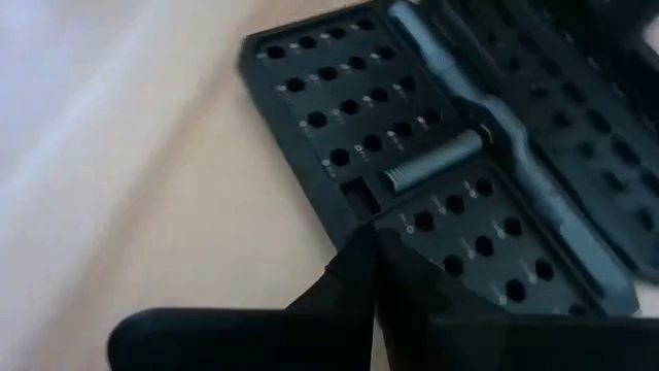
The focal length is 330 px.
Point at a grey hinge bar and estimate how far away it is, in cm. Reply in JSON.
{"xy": [536, 184], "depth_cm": 12.7}
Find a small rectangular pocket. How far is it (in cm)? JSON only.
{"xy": [360, 196], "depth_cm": 12.4}
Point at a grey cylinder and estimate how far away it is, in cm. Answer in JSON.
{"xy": [432, 159], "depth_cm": 12.6}
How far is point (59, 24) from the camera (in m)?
0.138
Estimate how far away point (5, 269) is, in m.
0.102
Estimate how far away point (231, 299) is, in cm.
10.9
